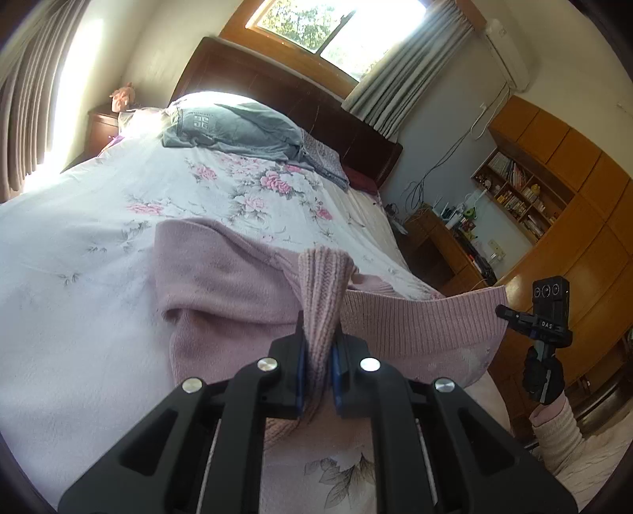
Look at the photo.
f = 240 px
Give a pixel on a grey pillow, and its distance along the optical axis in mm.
(241, 128), 1015 mm
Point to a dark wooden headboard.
(276, 86)
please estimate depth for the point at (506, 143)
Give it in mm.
1773 mm
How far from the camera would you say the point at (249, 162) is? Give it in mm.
1010 mm
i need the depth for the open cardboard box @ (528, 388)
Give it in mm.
no open cardboard box in view
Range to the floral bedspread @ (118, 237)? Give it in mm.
294 mm
